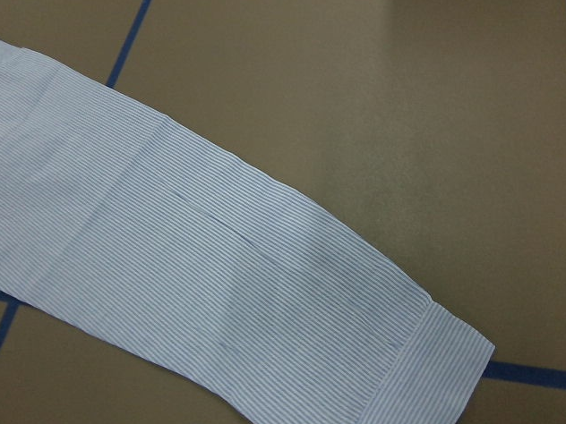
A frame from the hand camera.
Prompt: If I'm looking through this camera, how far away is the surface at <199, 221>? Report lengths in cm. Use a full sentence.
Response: Seen from the camera, the surface at <199, 221> lies at a depth of 31.1 centimeters.

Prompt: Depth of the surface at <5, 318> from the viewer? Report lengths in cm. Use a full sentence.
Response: The surface at <5, 318> sits 30.4 centimeters from the camera.

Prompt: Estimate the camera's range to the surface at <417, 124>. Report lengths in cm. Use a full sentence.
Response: The surface at <417, 124> has a depth from the camera of 31.6 centimeters.

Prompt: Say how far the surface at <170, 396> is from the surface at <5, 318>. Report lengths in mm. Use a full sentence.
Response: The segment joining the surface at <170, 396> and the surface at <5, 318> has a length of 144 millimeters.

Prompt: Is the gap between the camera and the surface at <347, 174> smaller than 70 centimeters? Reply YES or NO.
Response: YES

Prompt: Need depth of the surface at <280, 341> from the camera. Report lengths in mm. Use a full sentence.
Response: The surface at <280, 341> appears at a camera distance of 266 millimeters.

